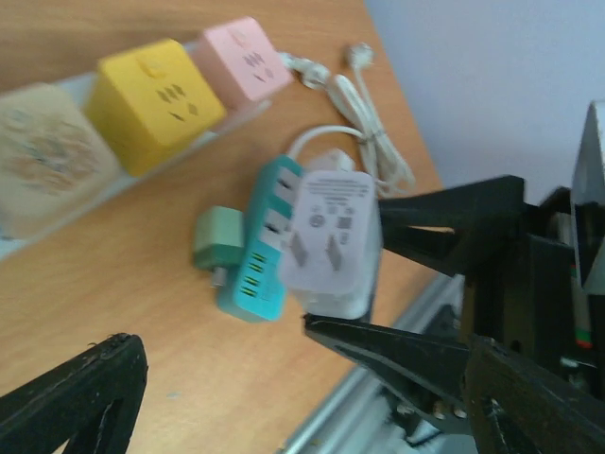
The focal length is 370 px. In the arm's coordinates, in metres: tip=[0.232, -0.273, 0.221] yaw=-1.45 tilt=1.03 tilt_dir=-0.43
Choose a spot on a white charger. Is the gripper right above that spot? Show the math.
White charger: pixel (331, 255)
Going straight down, the gripper lands at: (95, 360)
Gap right in the picture ≈ 0.022 m
Gap up in the picture ≈ 0.033 m
Picture right, in the arm's axes = (cos(yaw), sin(yaw)) = (cos(-1.45), sin(-1.45)) = (0.121, -0.993)
Picture up, in the arm's axes = (-sin(yaw), cos(yaw)) = (0.993, 0.121)
Move = gap right × picture right + gap up × picture up = 0.022 × (0.121, -0.993) + 0.033 × (0.993, 0.121) = (0.035, -0.018) m
New position = tip + move = (0.232, -0.273) + (0.035, -0.018) = (0.267, -0.291) m
Length of the move = √(0.035² + (-0.018)²) = 0.039 m
Lined up (within 0.02 m)? 0.039 ≥ 0.02, so no
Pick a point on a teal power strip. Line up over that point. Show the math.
Teal power strip: pixel (252, 293)
Going straight down, the gripper lands at: (95, 360)
Gap right in the picture ≈ 0.102 m
Gap up in the picture ≈ 0.054 m
Picture right, in the arm's axes = (cos(yaw), sin(yaw)) = (cos(-1.45), sin(-1.45)) = (0.121, -0.993)
Picture up, in the arm's axes = (-sin(yaw), cos(yaw)) = (0.993, 0.121)
Move = gap right × picture right + gap up × picture up = 0.102 × (0.121, -0.993) + 0.054 × (0.993, 0.121) = (0.066, -0.095) m
New position = tip + move = (0.232, -0.273) + (0.066, -0.095) = (0.298, -0.368) m
Length of the move = √(0.066² + (-0.095)²) = 0.116 m
Lined up to begin with (within 0.02 m)? 0.116 ≥ 0.02, so no
